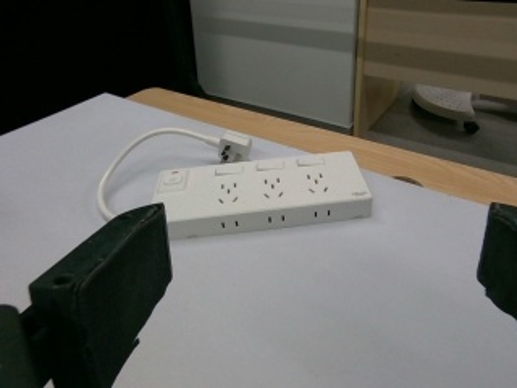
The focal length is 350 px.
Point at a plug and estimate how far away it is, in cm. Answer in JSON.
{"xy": [235, 141], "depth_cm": 40.4}
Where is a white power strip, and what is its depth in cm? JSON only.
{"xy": [302, 189], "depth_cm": 34.3}
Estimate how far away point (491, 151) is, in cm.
154.8
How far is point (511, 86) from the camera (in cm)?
121.6
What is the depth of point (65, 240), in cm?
34.0
